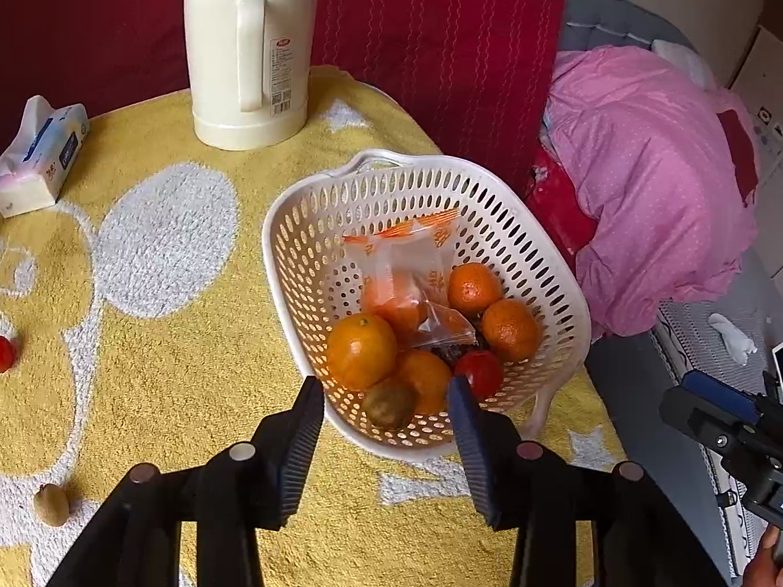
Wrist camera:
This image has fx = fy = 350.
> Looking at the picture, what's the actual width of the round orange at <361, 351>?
Roughly 3.7 cm
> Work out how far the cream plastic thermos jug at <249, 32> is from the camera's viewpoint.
Roughly 18.2 cm
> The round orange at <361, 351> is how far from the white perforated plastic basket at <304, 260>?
Roughly 8.2 cm
